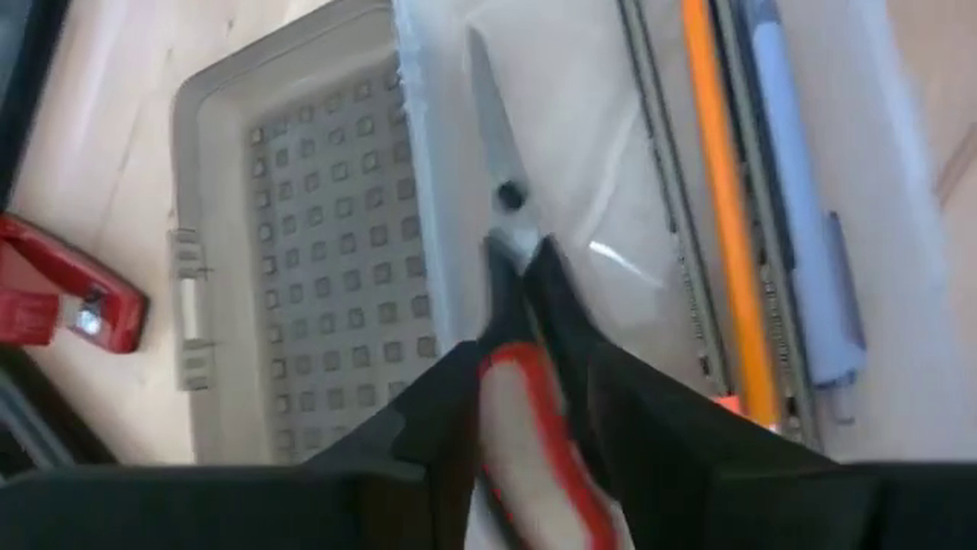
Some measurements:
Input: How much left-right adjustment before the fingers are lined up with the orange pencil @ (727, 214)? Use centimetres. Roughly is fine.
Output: 6 right
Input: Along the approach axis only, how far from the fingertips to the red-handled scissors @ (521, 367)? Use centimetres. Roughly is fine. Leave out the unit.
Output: 7
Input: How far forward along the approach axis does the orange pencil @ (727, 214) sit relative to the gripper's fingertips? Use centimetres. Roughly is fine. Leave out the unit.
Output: 5
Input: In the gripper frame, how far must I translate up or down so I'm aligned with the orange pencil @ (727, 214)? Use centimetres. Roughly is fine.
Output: 2 up
